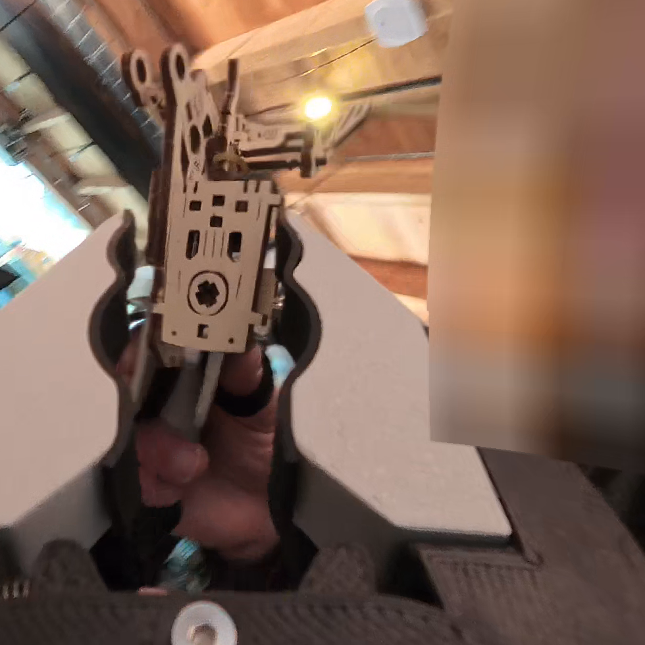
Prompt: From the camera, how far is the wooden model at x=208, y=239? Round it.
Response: Around 15cm

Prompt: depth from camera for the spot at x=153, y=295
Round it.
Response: Around 15cm

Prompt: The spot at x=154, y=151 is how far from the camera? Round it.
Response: Around 428cm

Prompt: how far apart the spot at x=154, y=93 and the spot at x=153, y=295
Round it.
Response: Around 6cm

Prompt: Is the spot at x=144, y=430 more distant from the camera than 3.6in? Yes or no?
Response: Yes

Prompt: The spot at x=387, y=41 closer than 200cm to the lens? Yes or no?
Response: No

